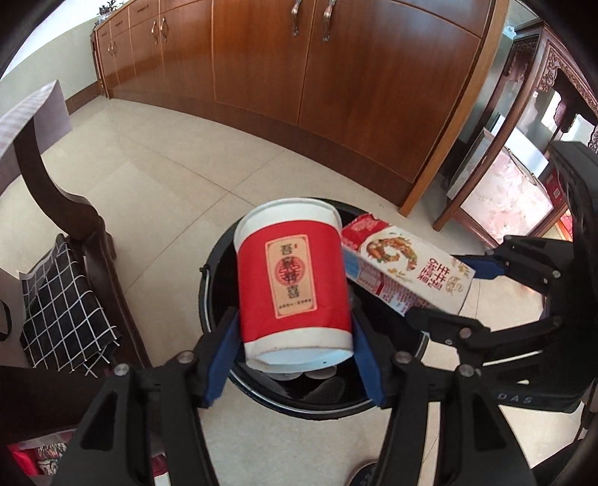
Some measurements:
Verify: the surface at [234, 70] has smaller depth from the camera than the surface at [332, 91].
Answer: No.
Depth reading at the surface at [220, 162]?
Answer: 668 millimeters.
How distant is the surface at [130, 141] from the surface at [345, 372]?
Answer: 1139 millimeters.
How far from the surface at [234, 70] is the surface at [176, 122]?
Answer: 423 millimeters.
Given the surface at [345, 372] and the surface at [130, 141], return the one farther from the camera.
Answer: The surface at [130, 141].
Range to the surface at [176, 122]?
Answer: 813 millimeters.
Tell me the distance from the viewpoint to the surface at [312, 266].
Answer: 105 millimeters.
